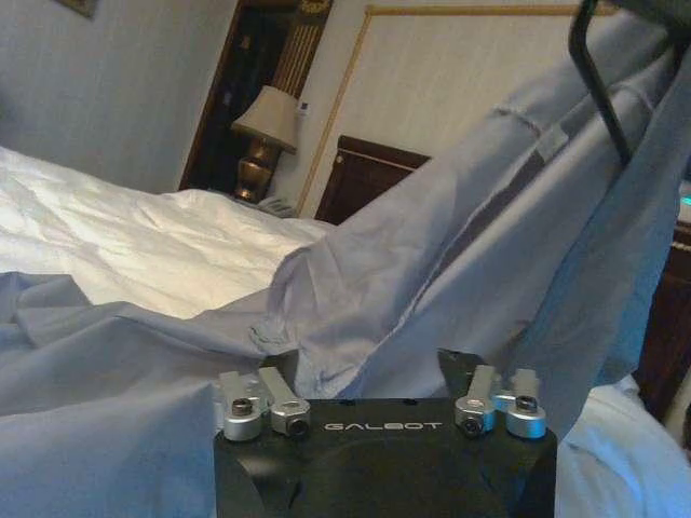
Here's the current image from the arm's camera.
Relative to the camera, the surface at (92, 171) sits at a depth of 328cm.
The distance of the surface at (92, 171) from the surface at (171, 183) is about 64cm.
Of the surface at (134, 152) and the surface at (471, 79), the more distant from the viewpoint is the surface at (134, 152).
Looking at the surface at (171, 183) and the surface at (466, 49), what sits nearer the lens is the surface at (466, 49).
